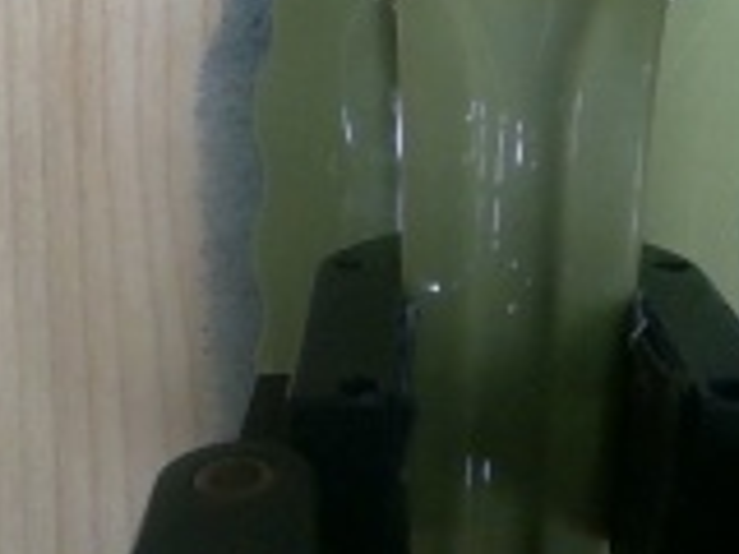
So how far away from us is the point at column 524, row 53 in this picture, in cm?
8.8cm.
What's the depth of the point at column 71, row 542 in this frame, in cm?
18.8cm.
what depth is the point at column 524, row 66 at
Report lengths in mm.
88mm.
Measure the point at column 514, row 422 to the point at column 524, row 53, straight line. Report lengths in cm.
3.3cm.
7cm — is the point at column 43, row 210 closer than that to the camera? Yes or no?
No.
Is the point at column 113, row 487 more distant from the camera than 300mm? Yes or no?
No.
